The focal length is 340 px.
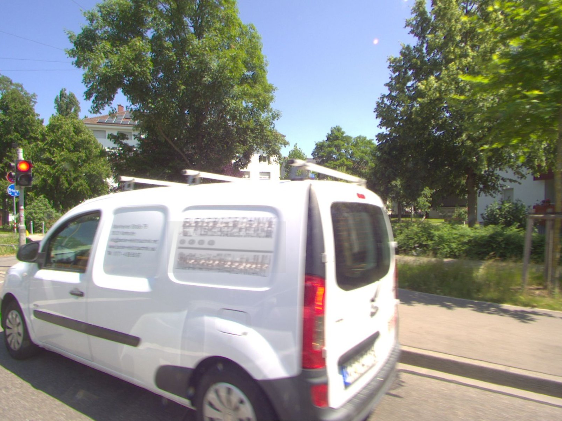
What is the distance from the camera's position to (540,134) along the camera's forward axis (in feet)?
21.3

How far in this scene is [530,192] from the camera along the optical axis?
878 inches

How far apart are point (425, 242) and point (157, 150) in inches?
508

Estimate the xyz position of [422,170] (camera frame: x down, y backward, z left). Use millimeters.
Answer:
(-1574, -14102, -5772)

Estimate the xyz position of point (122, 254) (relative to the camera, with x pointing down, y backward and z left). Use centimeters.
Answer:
(33, -273, 126)

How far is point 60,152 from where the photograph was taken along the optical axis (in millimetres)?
29707

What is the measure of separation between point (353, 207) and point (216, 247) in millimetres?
908

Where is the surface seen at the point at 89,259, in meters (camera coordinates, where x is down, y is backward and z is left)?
(0.44, -3.15, 1.76)

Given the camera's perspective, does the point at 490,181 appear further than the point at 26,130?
No

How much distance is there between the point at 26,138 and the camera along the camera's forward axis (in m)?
35.3

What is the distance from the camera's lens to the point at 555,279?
563 centimetres

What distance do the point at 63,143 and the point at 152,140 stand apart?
57.4 ft

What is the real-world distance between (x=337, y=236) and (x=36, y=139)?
4411 cm

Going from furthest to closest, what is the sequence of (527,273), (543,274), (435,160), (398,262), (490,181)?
1. (435,160)
2. (490,181)
3. (543,274)
4. (527,273)
5. (398,262)

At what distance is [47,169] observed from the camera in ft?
94.4

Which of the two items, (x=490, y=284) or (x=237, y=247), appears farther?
(x=490, y=284)

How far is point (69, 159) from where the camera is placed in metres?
29.5

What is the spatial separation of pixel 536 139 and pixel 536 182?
755 inches

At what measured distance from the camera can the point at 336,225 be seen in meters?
1.91

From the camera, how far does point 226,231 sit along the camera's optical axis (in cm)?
225

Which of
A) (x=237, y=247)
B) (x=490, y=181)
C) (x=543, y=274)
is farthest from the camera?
(x=490, y=181)

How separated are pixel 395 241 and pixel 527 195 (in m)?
24.7

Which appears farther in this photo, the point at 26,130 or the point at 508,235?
the point at 26,130
